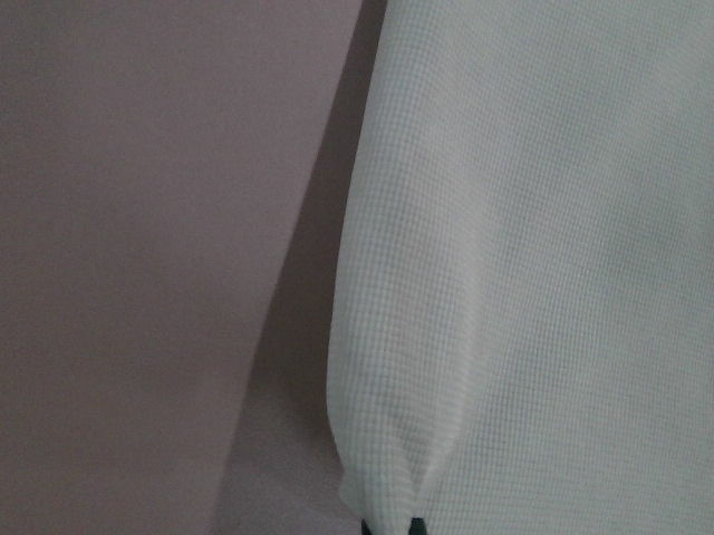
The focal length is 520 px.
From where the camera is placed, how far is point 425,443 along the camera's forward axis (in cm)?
15.2

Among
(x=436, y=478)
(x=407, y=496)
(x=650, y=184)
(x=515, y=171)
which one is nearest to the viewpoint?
(x=407, y=496)

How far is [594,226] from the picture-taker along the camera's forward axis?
20.6 centimetres

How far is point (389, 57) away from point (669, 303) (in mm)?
154

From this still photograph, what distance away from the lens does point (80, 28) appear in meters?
0.16

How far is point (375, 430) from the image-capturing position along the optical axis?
143 millimetres

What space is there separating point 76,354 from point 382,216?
4.10 inches

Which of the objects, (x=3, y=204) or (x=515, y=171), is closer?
(x=3, y=204)

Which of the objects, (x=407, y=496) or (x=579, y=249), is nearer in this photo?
(x=407, y=496)

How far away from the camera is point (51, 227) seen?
0.16 meters

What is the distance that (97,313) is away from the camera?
16.3 centimetres

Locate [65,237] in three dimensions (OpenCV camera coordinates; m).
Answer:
(-0.091, -0.010, 0.161)

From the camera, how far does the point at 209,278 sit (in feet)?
0.57

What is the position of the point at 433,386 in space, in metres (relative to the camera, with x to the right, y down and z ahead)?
(0.023, 0.035, 0.157)

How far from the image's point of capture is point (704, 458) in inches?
8.55

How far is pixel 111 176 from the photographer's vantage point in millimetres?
165

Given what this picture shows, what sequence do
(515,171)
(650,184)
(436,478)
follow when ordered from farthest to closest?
(650,184)
(515,171)
(436,478)

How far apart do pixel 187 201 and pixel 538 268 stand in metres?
0.13

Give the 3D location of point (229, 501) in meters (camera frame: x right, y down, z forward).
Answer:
(-0.042, 0.076, 0.171)

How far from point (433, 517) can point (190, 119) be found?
0.500ft

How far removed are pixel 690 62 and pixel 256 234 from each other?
0.20 meters

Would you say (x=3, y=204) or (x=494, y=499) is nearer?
(x=3, y=204)

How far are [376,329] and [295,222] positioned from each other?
53 mm
